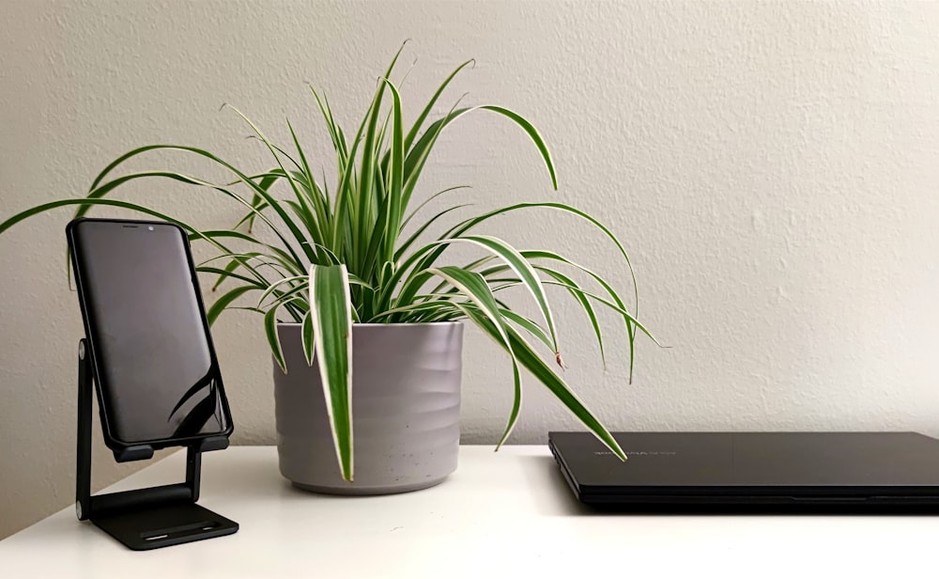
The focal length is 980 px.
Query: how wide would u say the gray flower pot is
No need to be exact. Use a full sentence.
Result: The physical width of the gray flower pot comes out to 15cm.
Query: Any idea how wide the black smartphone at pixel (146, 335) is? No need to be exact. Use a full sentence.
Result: The black smartphone at pixel (146, 335) is approximately 8cm in width.
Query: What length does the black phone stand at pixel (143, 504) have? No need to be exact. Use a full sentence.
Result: Along its longest axis, the black phone stand at pixel (143, 504) measures 15cm.
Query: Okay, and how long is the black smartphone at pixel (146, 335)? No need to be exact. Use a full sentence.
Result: The true length of the black smartphone at pixel (146, 335), not its pixel size, is 16cm.
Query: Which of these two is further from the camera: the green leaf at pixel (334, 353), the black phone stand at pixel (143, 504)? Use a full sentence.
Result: Between the green leaf at pixel (334, 353) and the black phone stand at pixel (143, 504), the greater distance from the camera belongs to the black phone stand.
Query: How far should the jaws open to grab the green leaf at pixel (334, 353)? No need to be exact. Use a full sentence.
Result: The width of the green leaf at pixel (334, 353) is 2cm.
